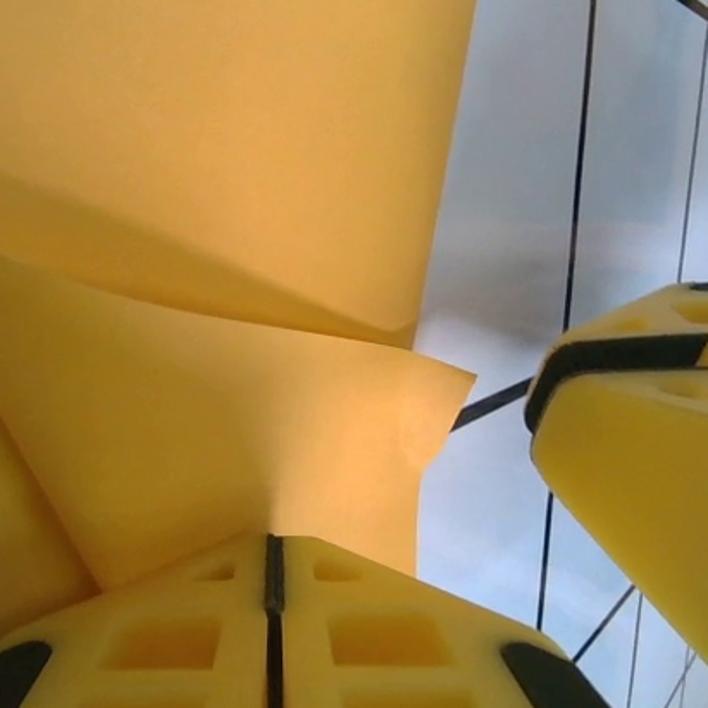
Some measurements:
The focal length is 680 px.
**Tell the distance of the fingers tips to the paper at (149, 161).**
5.7 cm.

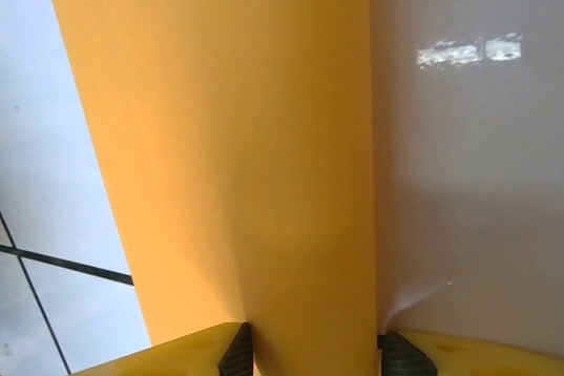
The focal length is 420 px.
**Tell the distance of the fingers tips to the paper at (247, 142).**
4.9 cm.

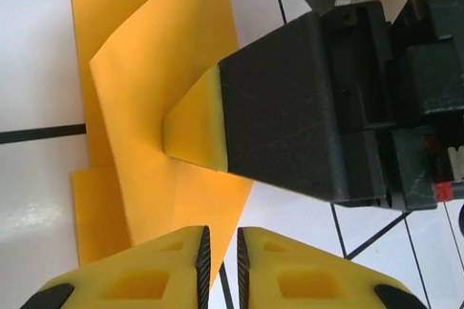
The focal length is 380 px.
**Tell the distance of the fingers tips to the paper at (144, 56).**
8.9 cm.

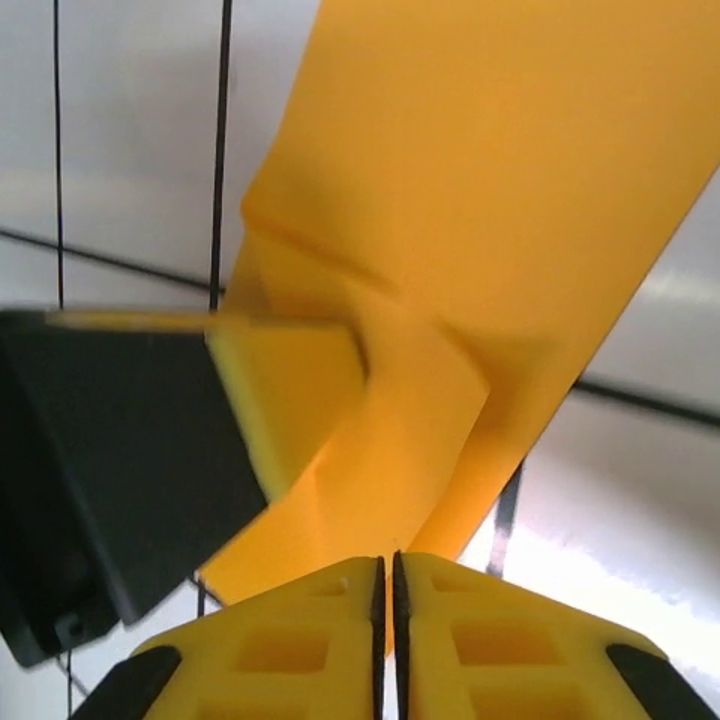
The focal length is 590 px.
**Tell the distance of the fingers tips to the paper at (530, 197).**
7.3 cm.

